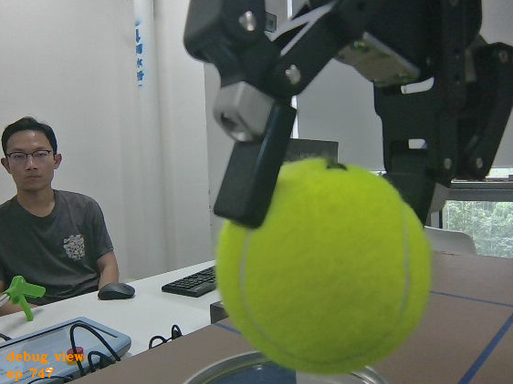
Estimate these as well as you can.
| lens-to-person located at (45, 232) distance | 1.6 m |
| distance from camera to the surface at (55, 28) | 2.3 m |
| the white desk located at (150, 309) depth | 1.1 m |
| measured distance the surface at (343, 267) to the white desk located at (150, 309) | 1.1 m |
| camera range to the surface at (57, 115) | 2.3 m |
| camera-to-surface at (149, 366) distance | 0.6 m |
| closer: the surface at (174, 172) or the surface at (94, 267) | the surface at (94, 267) |
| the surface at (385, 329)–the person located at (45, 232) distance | 1.7 m |
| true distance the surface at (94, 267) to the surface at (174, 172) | 1.0 m |
